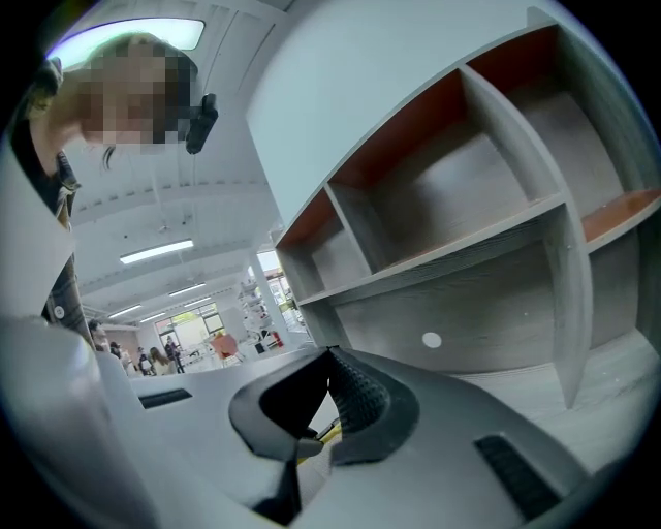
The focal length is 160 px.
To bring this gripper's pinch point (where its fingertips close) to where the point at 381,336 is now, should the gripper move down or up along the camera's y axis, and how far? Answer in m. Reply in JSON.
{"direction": "down", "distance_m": 0.162}

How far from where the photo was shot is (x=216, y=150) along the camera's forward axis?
124.8cm

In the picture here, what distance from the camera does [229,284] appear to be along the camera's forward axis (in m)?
4.214

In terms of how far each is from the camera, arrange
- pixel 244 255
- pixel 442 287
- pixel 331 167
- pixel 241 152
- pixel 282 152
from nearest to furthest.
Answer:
pixel 442 287 → pixel 331 167 → pixel 282 152 → pixel 241 152 → pixel 244 255

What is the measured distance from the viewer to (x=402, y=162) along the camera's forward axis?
286mm

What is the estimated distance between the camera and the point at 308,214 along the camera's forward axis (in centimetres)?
39.6

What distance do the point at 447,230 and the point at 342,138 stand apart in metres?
0.369

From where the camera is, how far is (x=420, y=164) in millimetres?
265

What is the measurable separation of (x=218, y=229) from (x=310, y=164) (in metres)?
2.954

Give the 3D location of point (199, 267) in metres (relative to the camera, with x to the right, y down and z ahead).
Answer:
(-3.173, -0.024, 3.104)

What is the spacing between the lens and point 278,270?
421.2cm

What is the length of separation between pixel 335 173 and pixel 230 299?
5.017 meters

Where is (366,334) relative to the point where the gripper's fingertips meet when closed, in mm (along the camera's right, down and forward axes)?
(126, 172, 391)

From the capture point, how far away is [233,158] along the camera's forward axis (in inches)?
58.29

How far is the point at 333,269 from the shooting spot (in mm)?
530

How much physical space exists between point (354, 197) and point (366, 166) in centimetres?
7.2

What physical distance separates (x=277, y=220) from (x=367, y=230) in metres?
3.217

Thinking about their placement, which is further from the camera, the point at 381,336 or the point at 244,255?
the point at 244,255

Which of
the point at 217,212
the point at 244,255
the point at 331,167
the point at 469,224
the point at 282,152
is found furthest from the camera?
the point at 244,255

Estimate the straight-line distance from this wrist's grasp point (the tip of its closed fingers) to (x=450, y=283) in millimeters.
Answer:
317

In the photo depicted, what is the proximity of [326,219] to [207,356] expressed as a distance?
536.1cm

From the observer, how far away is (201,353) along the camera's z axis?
3.399 meters

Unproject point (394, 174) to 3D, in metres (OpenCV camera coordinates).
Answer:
(0.145, -0.216, 0.311)

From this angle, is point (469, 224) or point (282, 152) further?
point (282, 152)

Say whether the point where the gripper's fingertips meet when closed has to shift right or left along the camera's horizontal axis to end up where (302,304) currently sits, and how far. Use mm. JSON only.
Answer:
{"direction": "left", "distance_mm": 87}

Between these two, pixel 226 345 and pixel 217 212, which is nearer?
pixel 217 212

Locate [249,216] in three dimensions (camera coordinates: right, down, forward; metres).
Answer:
(-1.532, -0.969, 2.641)
